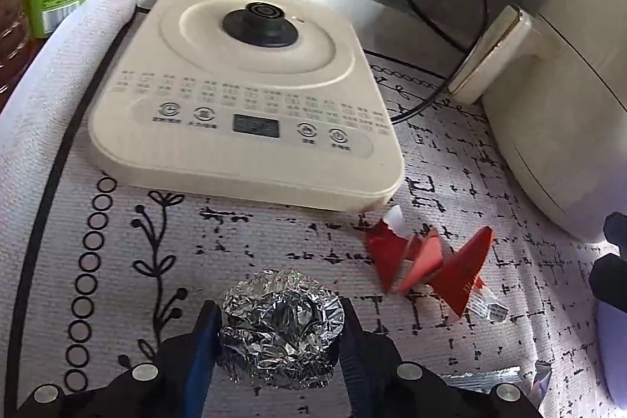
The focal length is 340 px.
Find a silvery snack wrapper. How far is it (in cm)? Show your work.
Location: (282, 322)
Opposite edges: (224, 324), (339, 333)
Apparent size = √((339 − 224)² + (333 − 324)²) = 115 px
True size ≈ 3.8 cm
Depth = focal length × true size ÷ apparent size = 340 × 3.8 ÷ 115 = 11.2 cm
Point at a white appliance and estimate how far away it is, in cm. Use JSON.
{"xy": [236, 91], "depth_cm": 17.8}
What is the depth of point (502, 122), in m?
0.261
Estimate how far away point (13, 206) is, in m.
0.130
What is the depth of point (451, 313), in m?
0.172
